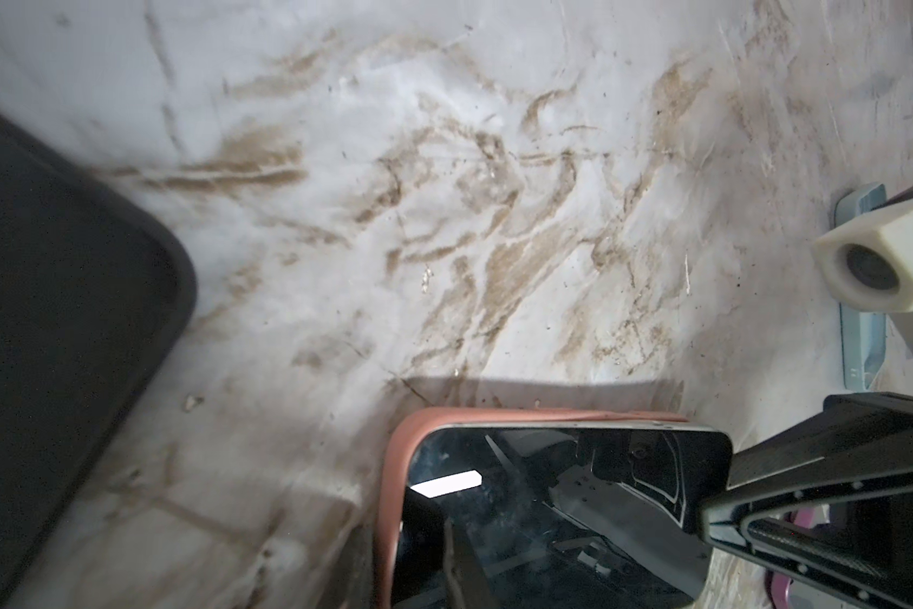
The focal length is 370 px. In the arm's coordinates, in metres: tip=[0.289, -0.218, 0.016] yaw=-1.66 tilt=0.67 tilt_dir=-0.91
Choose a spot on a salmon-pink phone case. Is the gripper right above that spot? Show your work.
Salmon-pink phone case: at (388, 478)
Going straight down, the gripper lands at: (409, 553)
Error right in the image ≈ -0.004 m
Error up in the image ≈ 0.018 m
Image right, in the arm's axes = (cos(yaw), sin(yaw)) = (cos(-1.66), sin(-1.66)) = (-0.089, -0.996)
Image up, in the arm's axes = (-sin(yaw), cos(yaw)) = (0.996, -0.089)
Move = error right × image right + error up × image up = -0.004 × (-0.089, -0.996) + 0.018 × (0.996, -0.089) = (0.018, 0.002) m
New position = tip + move = (0.289, -0.218) + (0.018, 0.002) = (0.307, -0.216) m
Length of the move = √(0.018² + 0.002²) = 0.018 m
Lined up (within 0.02 m)? 0.018 < 0.02, so yes
